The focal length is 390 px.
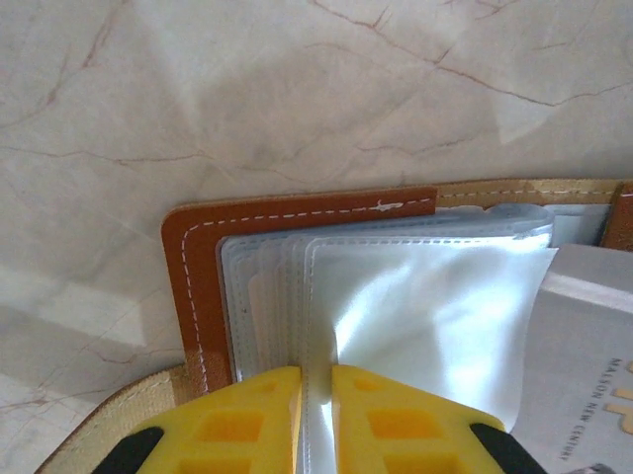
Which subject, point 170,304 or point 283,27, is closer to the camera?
point 283,27

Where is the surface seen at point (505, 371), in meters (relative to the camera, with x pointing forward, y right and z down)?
(0.096, 0.049, 0.033)

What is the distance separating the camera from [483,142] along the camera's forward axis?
8.4 centimetres

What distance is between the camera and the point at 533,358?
0.094m

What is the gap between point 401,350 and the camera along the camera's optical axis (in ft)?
0.293

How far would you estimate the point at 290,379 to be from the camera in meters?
0.080

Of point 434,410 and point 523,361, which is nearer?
point 434,410

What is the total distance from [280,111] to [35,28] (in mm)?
40

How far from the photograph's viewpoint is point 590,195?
0.292 ft

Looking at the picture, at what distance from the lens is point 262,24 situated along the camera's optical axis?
0.214ft

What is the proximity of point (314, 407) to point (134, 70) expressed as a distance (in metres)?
0.079

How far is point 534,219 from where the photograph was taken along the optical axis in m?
0.081

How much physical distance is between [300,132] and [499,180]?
0.156 ft

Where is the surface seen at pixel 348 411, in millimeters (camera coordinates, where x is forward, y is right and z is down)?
(67, 7, 30)

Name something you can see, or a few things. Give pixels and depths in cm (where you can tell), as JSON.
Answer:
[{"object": "clear plastic sleeve", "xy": [425, 306]}, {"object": "card holder", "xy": [198, 267], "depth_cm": 7.8}, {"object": "marbled worktop", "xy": [247, 98], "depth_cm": 7.0}]

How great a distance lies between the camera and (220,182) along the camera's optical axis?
0.076m

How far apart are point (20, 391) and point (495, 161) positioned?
12.0 cm
